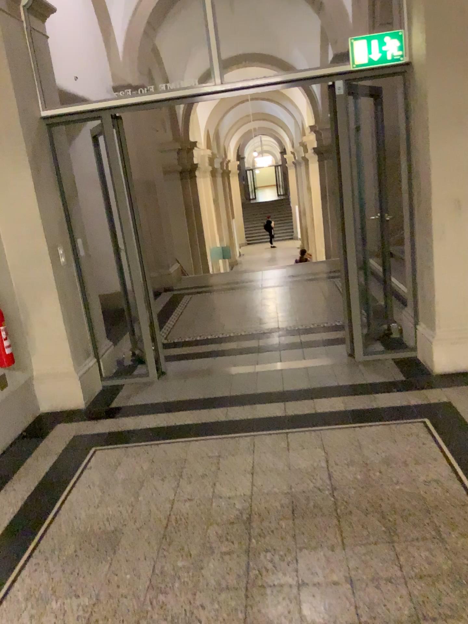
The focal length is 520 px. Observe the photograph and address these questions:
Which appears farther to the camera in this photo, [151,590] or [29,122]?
[29,122]

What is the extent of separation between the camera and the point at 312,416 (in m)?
3.36

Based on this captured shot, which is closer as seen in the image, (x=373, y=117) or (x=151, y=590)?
(x=151, y=590)

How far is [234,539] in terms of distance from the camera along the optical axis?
2309mm

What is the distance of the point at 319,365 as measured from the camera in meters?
4.20

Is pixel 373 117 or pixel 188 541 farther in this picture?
pixel 373 117

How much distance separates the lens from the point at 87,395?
164 inches

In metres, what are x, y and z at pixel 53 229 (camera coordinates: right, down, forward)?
(-1.33, -0.56, 3.84)

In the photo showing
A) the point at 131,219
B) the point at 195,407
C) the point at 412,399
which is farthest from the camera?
the point at 131,219

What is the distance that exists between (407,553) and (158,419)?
1.98m

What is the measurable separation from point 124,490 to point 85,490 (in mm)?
229

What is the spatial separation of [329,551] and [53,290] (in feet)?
8.65

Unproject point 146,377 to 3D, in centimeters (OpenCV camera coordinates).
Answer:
(-74, 62, 444)

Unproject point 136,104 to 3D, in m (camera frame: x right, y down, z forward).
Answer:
(-0.71, -1.47, 3.79)

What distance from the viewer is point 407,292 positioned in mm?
4562

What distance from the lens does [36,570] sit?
227 cm

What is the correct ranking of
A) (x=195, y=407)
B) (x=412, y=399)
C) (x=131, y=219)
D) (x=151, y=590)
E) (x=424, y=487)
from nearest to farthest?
(x=151, y=590) < (x=424, y=487) < (x=412, y=399) < (x=195, y=407) < (x=131, y=219)

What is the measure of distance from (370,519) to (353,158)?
2820 mm

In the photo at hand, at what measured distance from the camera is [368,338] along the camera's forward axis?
4336mm

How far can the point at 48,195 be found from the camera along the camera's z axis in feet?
12.4

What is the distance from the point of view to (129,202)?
13.3ft

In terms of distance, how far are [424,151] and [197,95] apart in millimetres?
1631

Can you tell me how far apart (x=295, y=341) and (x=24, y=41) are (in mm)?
3226
